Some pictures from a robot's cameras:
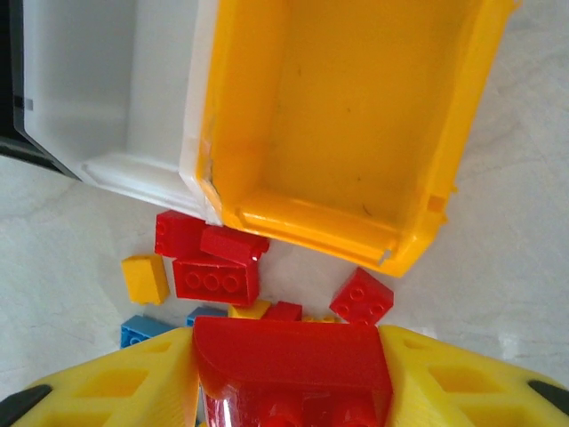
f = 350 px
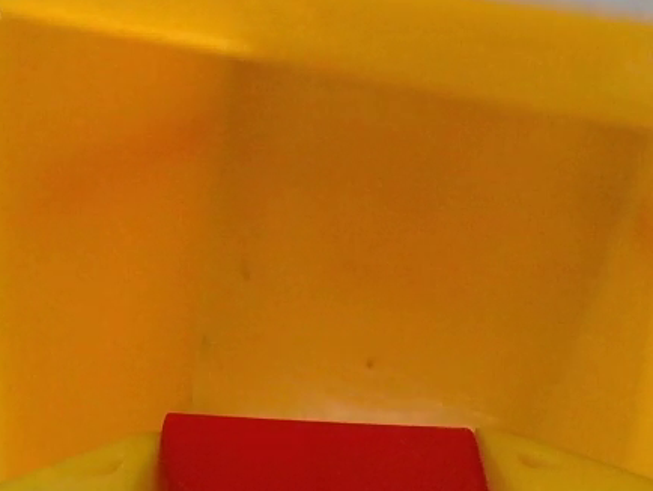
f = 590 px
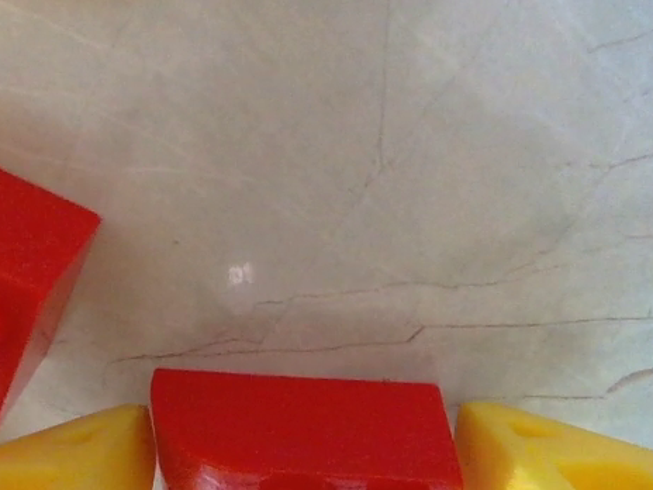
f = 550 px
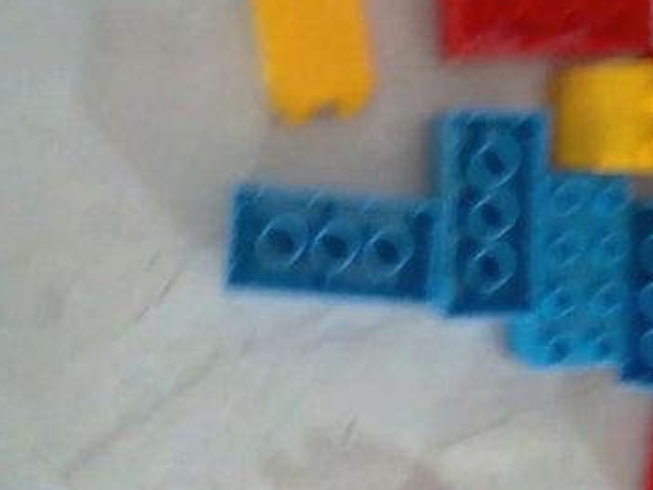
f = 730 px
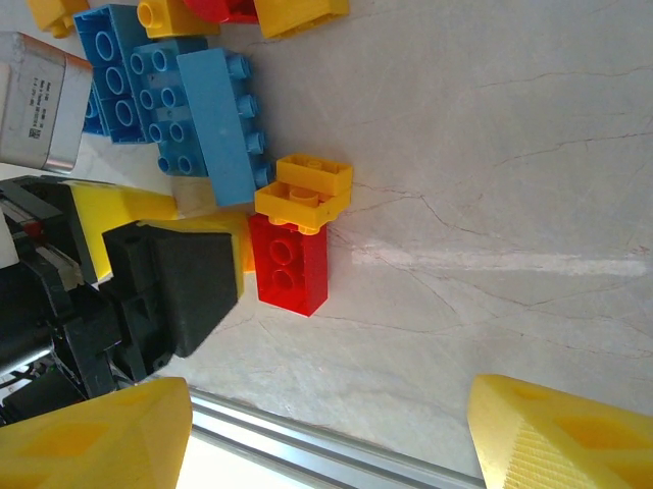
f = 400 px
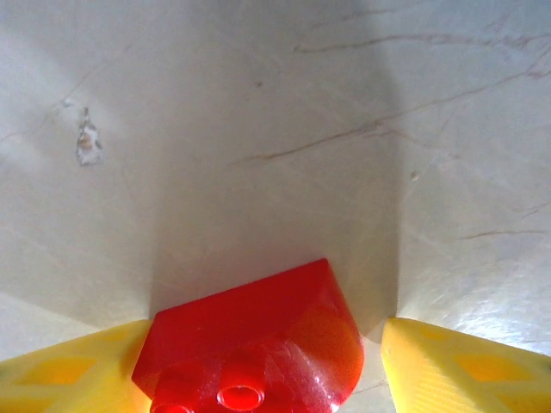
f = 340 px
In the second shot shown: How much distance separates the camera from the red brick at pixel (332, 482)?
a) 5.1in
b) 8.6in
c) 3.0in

c)

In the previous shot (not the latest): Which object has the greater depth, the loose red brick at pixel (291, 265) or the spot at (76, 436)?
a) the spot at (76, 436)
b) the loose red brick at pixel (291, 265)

b)

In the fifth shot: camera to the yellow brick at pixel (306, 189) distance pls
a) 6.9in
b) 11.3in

a)

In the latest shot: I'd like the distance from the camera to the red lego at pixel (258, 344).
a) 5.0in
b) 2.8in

b)

